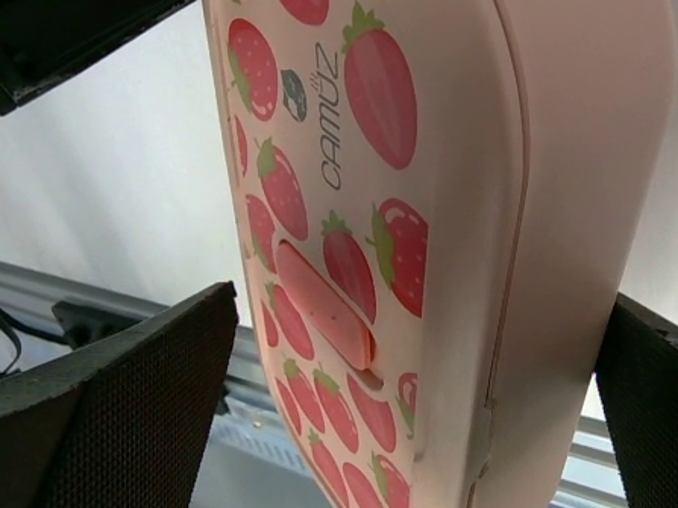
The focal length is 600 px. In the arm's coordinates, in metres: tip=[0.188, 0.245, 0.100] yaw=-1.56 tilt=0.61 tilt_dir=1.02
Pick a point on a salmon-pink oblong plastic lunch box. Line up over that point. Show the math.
Salmon-pink oblong plastic lunch box: pixel (440, 12)
Where the gripper would land: (406, 288)
Error right in the picture ≈ 0.021 m
Error up in the picture ≈ 0.076 m
Picture right, in the arm's axes = (cos(yaw), sin(yaw)) = (cos(-1.56), sin(-1.56)) = (0.011, -1.000)
Picture up, in the arm's axes = (-sin(yaw), cos(yaw)) = (1.000, 0.011)
Move = error right × picture right + error up × picture up = 0.021 × (0.011, -1.000) + 0.076 × (1.000, 0.011) = (0.076, -0.020) m
New position = tip + move = (0.188, 0.245) + (0.076, -0.020) = (0.264, 0.225) m
Length of the move = √(0.076² + (-0.020)²) = 0.079 m
Lined up already (within 0.02 m)? 0.079 ≥ 0.02, so no
